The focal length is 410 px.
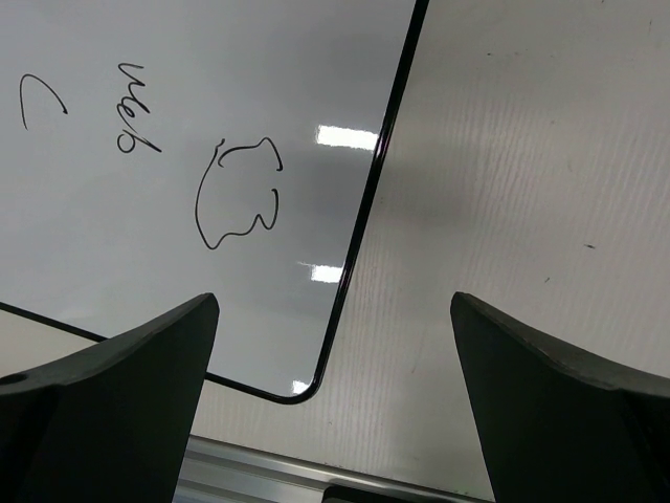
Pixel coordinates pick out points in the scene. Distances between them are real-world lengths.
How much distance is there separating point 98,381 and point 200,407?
0.738 feet

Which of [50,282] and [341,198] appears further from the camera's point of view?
[50,282]

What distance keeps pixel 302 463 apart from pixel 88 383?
239 millimetres

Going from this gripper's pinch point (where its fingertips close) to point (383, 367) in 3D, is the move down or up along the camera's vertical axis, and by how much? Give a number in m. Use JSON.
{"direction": "down", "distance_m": 0.049}

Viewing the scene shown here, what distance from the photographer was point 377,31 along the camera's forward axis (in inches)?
7.77

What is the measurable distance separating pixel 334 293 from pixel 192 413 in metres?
0.123

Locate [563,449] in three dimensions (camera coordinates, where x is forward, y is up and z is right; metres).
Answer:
(0.079, -0.037, 0.044)

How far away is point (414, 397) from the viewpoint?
250mm

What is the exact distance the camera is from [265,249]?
238 mm

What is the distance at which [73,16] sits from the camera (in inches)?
8.70

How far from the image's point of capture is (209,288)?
252mm

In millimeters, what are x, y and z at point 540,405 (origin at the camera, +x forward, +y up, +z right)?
(87, -32, 44)

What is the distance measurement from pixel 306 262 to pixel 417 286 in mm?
64

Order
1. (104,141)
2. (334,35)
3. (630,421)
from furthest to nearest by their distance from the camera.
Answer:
(104,141), (334,35), (630,421)

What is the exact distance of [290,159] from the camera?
0.220 metres

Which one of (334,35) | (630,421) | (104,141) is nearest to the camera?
(630,421)

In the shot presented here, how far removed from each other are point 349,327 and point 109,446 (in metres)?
0.172

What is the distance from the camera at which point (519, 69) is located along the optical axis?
0.194 metres

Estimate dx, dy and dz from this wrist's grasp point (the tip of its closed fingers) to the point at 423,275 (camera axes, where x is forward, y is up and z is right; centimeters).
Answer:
(7.8, 0.8, 5.0)

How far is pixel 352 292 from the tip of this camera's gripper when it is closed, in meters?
0.089

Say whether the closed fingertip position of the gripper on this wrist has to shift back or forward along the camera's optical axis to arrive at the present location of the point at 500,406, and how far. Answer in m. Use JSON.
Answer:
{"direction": "back", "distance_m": 0.040}

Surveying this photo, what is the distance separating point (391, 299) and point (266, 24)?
0.521ft

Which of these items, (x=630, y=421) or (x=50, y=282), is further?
(x=50, y=282)

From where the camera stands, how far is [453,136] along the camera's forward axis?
0.205 meters

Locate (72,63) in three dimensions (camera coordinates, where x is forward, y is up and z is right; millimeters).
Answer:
(228, 109, -148)

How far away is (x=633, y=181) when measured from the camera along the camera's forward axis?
199 mm
